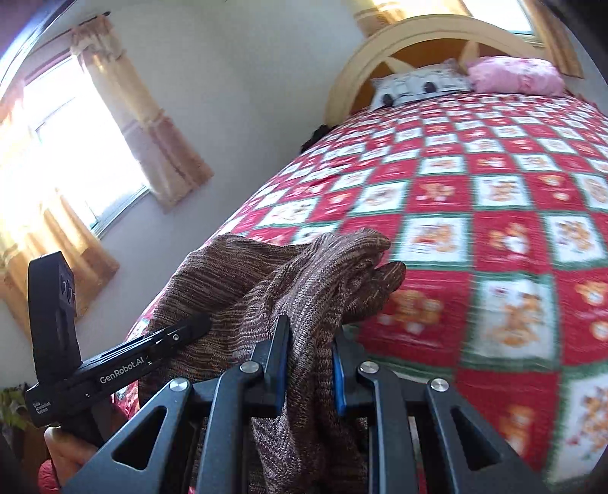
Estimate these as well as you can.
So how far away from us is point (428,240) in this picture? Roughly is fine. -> 23 centimetres
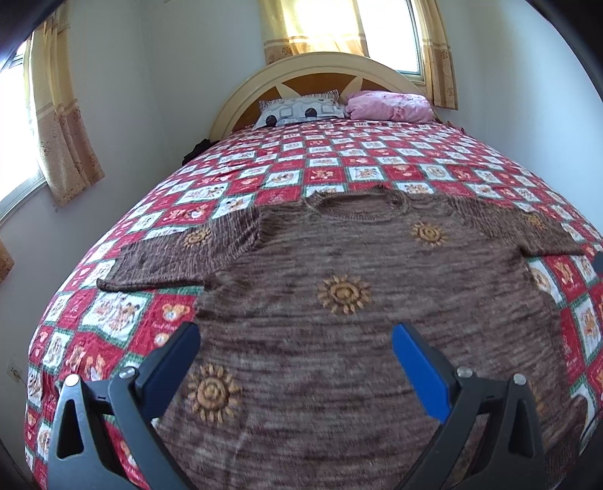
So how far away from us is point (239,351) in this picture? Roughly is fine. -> 19 centimetres
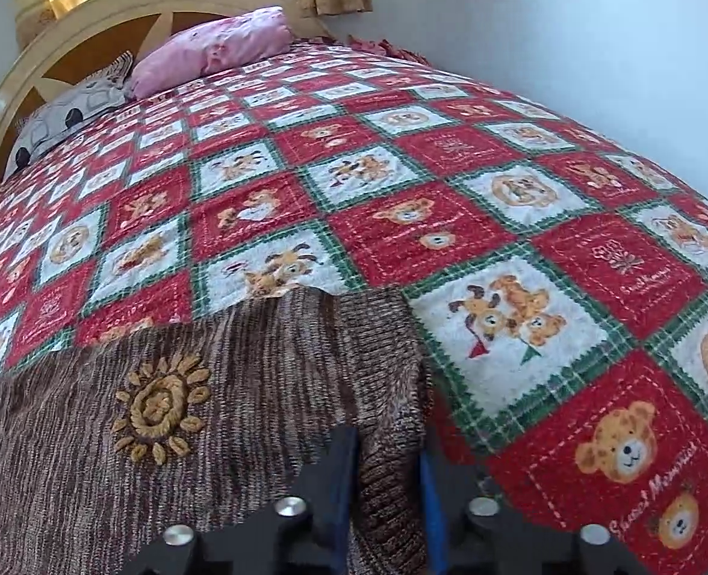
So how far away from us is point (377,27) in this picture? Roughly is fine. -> 137 centimetres
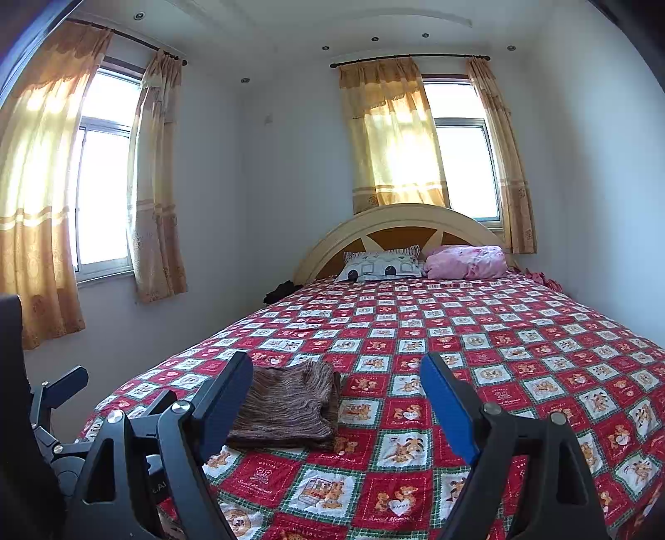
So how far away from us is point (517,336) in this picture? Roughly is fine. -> 60 centimetres
